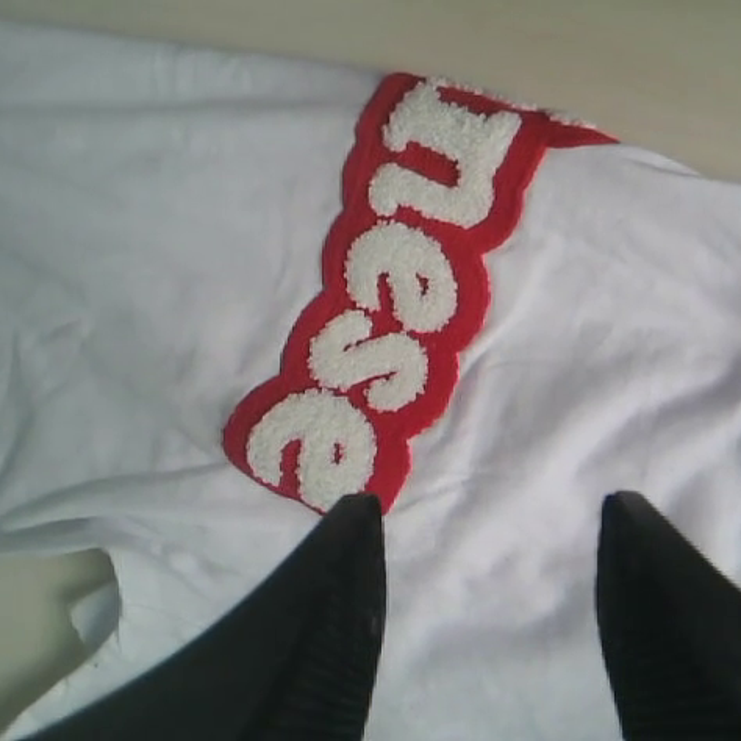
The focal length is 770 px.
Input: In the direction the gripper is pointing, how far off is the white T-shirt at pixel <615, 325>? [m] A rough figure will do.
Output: The white T-shirt at pixel <615, 325>: 0.14m.
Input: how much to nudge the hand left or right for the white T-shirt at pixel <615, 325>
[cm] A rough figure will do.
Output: 4cm right, more or less.
